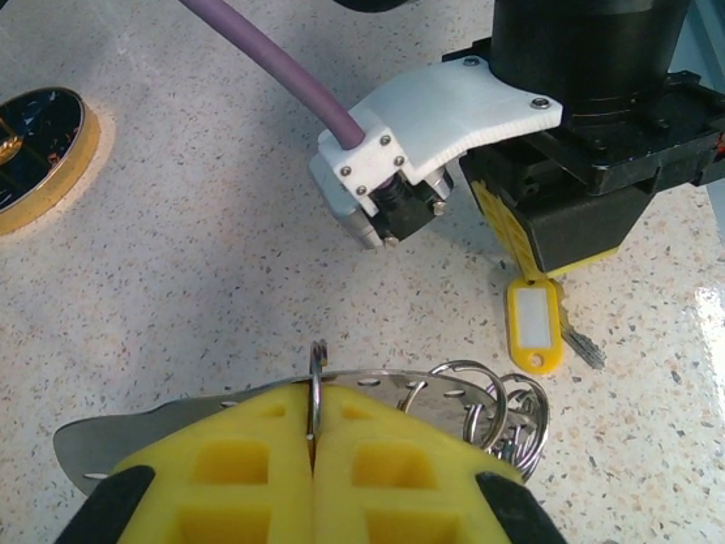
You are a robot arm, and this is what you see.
Question: How far away is the tag near 533,326 from the hand's fingertips?
a. 17.5 centimeters
b. 9.6 centimeters
Answer: a. 17.5 centimeters

